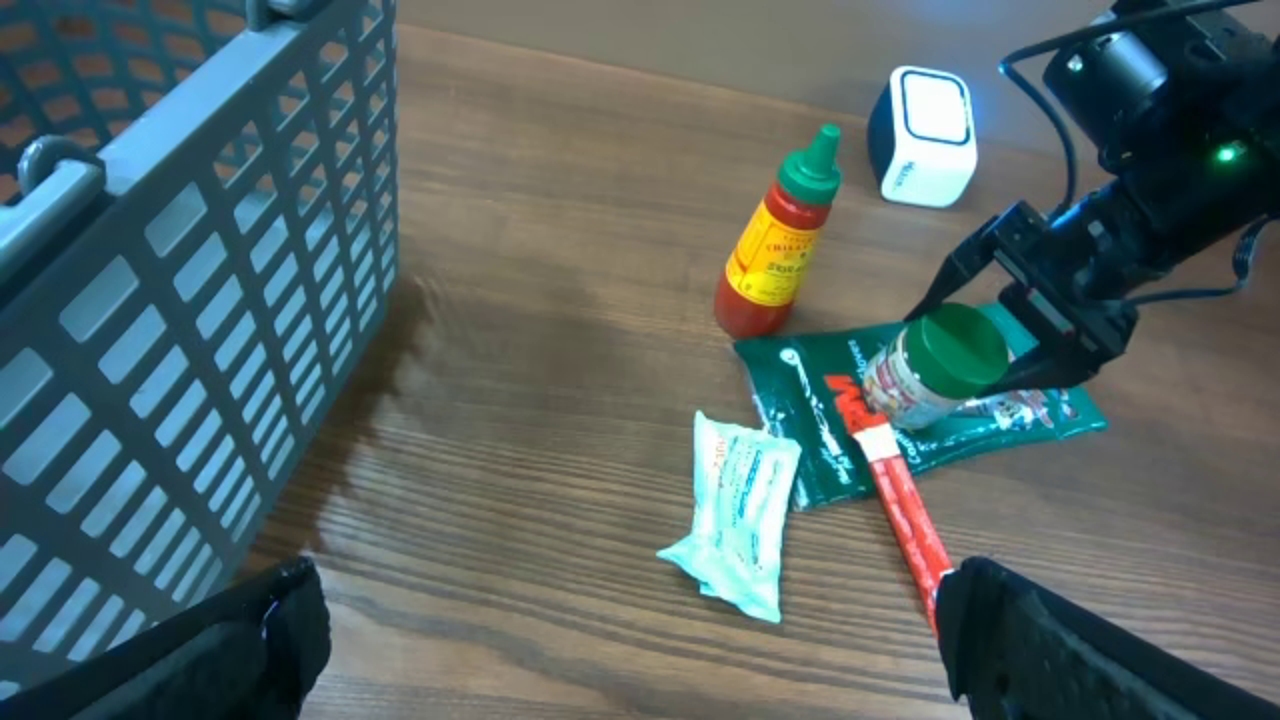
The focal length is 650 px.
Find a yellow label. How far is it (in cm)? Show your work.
Position in the image: (767, 267)
Edges: (738, 242), (802, 274)
Size in the image = √((802 - 738)² + (274 - 242)²) = 72 px
Physical size ≈ 5.2 cm
Depth = focal length × physical size / size in the image = 650 × 5.2 / 72 = 46.9 cm
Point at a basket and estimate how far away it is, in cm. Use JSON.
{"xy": [197, 113], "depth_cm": 18.7}
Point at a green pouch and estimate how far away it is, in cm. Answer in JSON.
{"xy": [1015, 419], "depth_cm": 51.0}
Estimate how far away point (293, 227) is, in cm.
28.5
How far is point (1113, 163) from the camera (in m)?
0.343
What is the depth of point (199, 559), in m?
0.299
